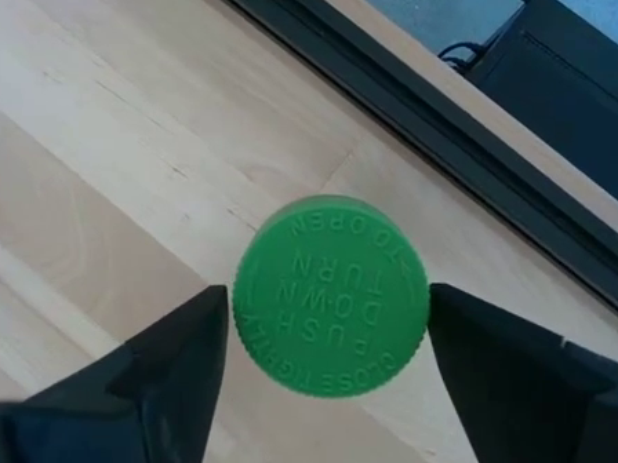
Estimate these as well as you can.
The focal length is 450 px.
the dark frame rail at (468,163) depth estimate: 17.4 cm
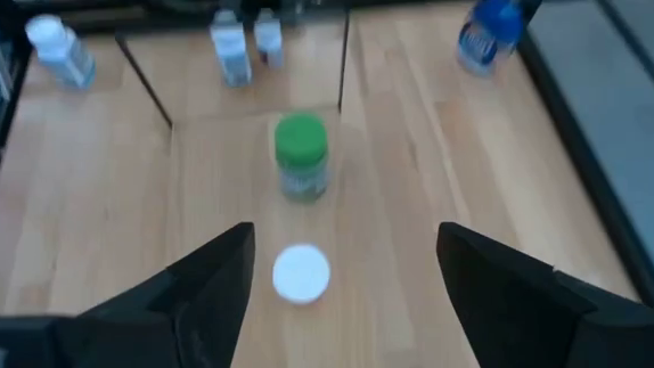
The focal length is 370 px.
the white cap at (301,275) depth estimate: 29.5 cm
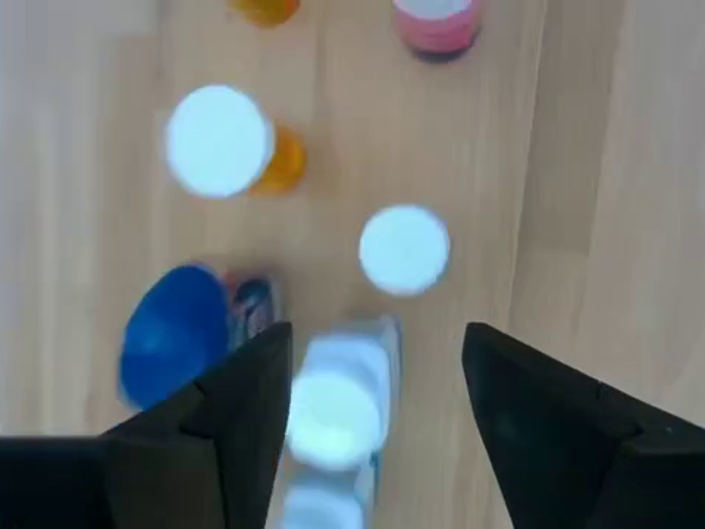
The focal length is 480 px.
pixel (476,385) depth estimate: 9.5 cm
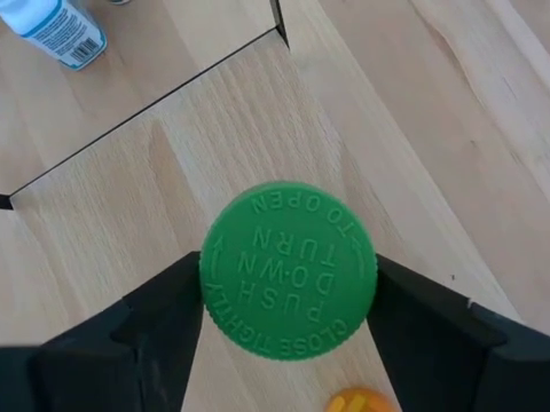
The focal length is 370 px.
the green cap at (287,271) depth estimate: 9.0 cm
